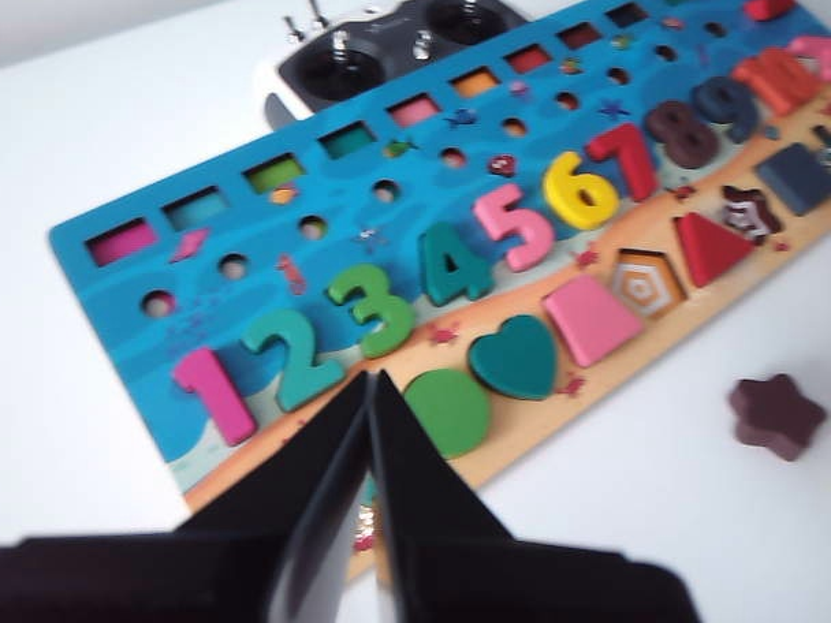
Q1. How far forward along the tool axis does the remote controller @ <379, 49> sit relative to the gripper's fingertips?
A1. Roughly 26.4 cm.

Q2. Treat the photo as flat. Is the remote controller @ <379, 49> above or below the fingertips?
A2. Above.

